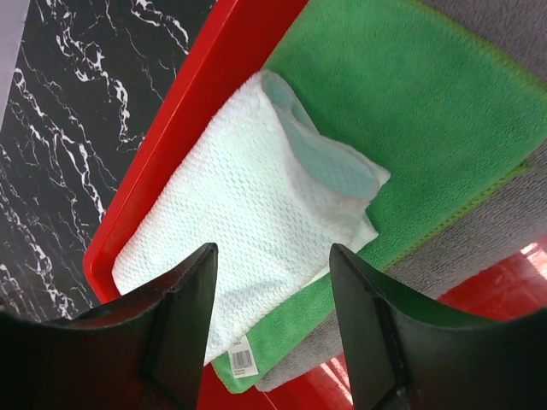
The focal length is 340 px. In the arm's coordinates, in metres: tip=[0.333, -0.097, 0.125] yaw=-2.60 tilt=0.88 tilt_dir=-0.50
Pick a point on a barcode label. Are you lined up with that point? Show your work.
Barcode label: at (242, 359)
Going straight down, the gripper lands at: (316, 232)
Error right in the picture ~ -0.078 m
Error up in the picture ~ -0.118 m
Picture right, in the arm's axes = (cos(yaw), sin(yaw)) = (cos(-2.60), sin(-2.60)) = (-0.857, -0.516)
Picture up, in the arm's axes = (-sin(yaw), cos(yaw)) = (0.516, -0.857)
Move = error right * picture right + error up * picture up = -0.078 * (-0.857, -0.516) + (-0.118) * (0.516, -0.857) = (0.006, 0.141) m
Target = tip + move = (0.333, -0.097) + (0.006, 0.141) = (0.339, 0.044) m
Distance to move = sqrt(0.006**2 + 0.141**2) = 0.141 m
Lined up (within 0.02 m)? 0.141 >= 0.02, so no
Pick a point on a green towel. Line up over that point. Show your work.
Green towel: at (390, 79)
Going straight down, the gripper lands at: (316, 232)
Error right in the picture ~ 0.033 m
Error up in the picture ~ 0.082 m
Picture right, in the arm's axes = (cos(yaw), sin(yaw)) = (cos(-2.60), sin(-2.60)) = (-0.857, -0.516)
Picture up, in the arm's axes = (-sin(yaw), cos(yaw)) = (0.516, -0.857)
Move = error right * picture right + error up * picture up = 0.033 * (-0.857, -0.516) + 0.082 * (0.516, -0.857) = (0.014, -0.087) m
Target = tip + move = (0.333, -0.097) + (0.014, -0.087) = (0.347, -0.184) m
Distance to move = sqrt(0.014**2 + (-0.087)**2) = 0.088 m
Lined up before the move (within 0.02 m)? 0.088 >= 0.02, so no
